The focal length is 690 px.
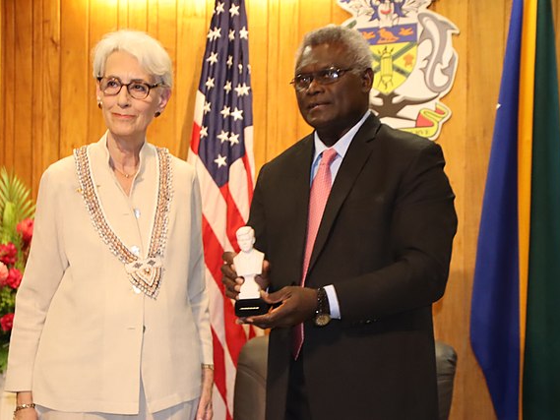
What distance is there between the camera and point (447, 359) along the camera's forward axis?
284cm

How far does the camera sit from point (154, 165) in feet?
6.37

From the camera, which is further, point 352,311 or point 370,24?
point 370,24

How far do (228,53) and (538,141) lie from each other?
1.58 meters

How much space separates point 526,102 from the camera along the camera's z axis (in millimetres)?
3021

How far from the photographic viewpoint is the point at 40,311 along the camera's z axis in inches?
71.8

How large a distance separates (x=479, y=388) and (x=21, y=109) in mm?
3071

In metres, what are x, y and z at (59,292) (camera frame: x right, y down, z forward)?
(-0.58, 0.22, 1.81)

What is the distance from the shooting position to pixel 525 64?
3.05 metres

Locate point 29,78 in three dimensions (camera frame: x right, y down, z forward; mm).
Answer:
(-1539, -809, 4222)

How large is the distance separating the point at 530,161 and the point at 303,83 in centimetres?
150

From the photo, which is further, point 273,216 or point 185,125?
point 185,125

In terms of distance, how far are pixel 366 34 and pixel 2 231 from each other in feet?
6.89

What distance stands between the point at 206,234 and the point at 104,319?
1.68 metres

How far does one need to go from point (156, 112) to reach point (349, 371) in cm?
90

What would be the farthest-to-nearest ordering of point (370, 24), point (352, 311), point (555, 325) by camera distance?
point (370, 24), point (555, 325), point (352, 311)

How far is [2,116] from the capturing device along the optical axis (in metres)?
4.22

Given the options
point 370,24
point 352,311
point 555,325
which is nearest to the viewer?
point 352,311

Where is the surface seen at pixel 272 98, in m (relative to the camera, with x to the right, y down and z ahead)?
(-0.04, -0.60, 3.73)

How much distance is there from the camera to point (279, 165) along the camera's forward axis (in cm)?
201

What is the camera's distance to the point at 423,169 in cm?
175

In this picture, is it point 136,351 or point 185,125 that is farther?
point 185,125

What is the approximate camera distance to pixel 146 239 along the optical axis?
1843 millimetres
